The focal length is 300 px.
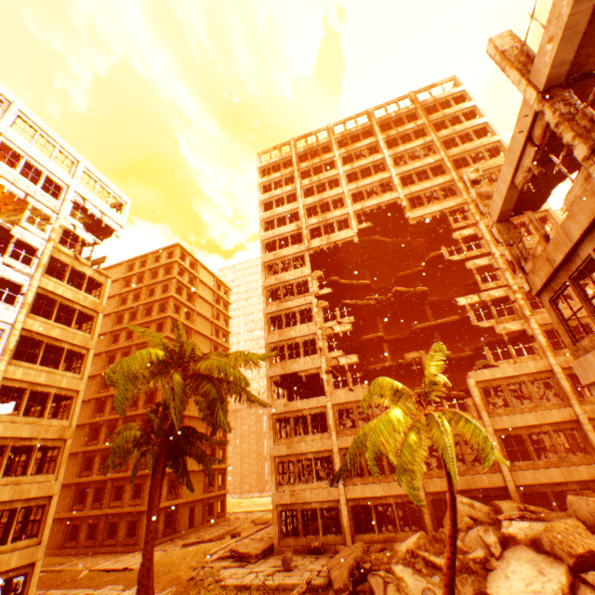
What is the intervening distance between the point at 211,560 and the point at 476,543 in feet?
54.4

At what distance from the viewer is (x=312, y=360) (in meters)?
24.7

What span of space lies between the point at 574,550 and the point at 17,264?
102 ft

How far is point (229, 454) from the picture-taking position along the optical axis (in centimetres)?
6894

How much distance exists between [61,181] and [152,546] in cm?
2542

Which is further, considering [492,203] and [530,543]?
[530,543]

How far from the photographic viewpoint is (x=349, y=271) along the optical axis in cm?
3472

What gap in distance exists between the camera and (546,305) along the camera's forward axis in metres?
9.73

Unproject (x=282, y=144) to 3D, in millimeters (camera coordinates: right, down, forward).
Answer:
(-2022, -20161, 39219)

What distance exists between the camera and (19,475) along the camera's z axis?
1634cm

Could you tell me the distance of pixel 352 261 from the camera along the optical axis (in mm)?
33156

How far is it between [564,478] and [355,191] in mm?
27365

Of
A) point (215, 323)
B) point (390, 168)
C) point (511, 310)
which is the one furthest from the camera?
point (215, 323)

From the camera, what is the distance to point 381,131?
36031 millimetres

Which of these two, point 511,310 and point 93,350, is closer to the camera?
point 93,350

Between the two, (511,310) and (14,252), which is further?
(511,310)

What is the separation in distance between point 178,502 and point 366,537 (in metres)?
23.9

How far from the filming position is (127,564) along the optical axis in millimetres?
23141

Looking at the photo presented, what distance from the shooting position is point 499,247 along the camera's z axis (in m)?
23.6

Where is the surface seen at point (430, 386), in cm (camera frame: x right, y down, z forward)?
(538, 358, 1201)

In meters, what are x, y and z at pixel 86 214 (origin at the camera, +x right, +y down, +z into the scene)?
(-18.75, -7.41, 26.48)

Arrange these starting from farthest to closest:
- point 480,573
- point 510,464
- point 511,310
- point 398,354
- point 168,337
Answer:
point 168,337 → point 398,354 → point 511,310 → point 510,464 → point 480,573

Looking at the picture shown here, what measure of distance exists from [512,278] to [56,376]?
107 ft
